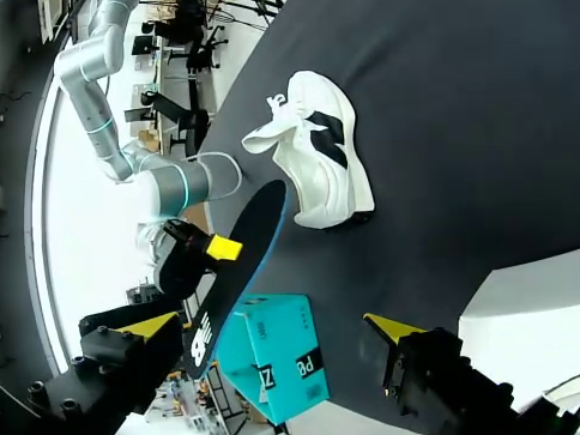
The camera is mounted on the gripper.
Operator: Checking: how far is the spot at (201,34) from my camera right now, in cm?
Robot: 254.9 cm.
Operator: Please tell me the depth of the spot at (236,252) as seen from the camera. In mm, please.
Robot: 288 mm.
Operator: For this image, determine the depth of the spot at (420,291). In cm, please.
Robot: 32.3 cm.
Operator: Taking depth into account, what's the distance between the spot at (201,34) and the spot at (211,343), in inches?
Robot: 142.2 in.
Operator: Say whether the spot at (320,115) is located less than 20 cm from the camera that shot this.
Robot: Nope.
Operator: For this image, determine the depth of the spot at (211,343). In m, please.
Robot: 0.227 m.
